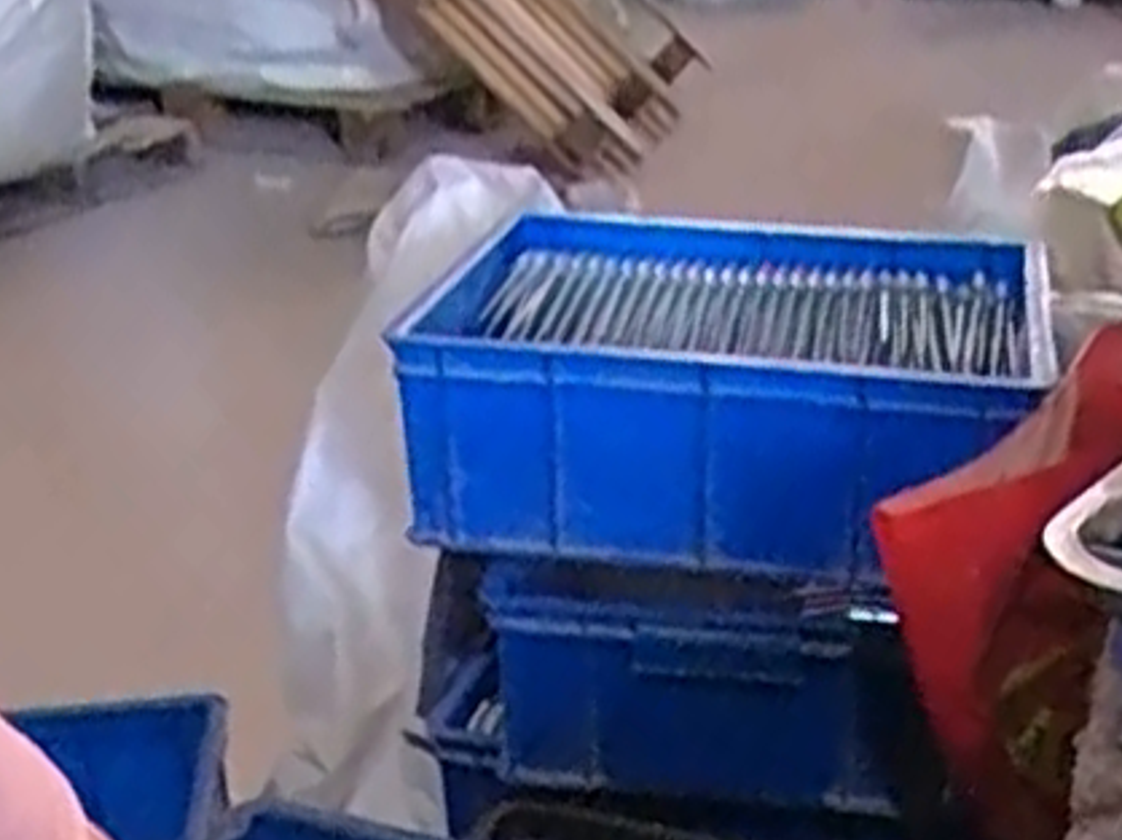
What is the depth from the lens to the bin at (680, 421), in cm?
107.9
